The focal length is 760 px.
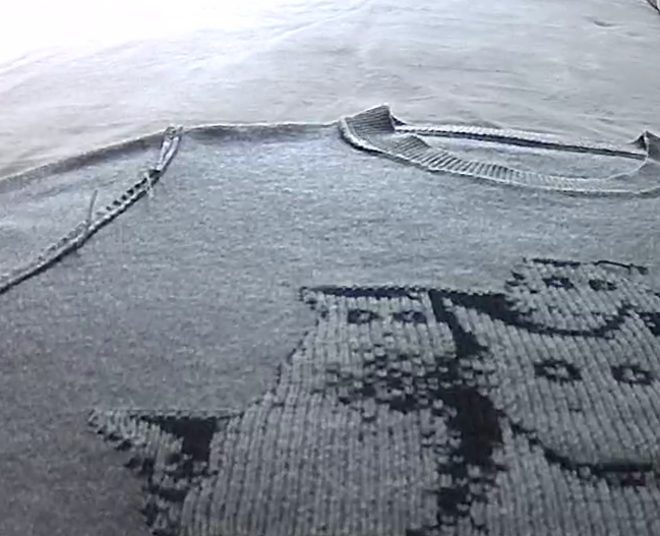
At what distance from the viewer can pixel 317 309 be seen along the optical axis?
0.23m

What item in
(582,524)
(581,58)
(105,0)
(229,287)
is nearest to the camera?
(582,524)

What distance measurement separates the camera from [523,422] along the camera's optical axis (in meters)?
0.18

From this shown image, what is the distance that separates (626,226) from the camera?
29.9 centimetres

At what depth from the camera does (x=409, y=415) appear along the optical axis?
185 millimetres

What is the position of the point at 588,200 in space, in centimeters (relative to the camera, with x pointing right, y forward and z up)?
(11.3, 32.4, 3.2)

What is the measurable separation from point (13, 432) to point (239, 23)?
27.76 inches

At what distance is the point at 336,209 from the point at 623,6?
3.328ft

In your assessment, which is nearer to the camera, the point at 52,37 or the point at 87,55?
the point at 87,55

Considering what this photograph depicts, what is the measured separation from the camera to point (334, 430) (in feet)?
0.59

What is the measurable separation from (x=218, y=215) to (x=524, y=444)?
0.561 ft

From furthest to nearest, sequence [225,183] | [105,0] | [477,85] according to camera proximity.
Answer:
[105,0], [477,85], [225,183]

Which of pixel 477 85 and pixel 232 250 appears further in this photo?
pixel 477 85

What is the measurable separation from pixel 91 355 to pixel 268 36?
0.58 meters

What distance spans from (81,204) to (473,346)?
0.19m

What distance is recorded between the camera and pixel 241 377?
20.2cm

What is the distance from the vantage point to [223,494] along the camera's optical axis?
16.1 cm

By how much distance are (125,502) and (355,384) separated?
68mm

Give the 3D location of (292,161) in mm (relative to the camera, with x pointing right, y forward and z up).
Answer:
(-18, 361, 51)

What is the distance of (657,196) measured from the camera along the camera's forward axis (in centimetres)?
33.4

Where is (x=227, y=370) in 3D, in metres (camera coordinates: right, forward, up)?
(-0.028, 0.205, -0.027)

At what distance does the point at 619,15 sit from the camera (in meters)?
1.00

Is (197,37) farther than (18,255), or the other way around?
(197,37)
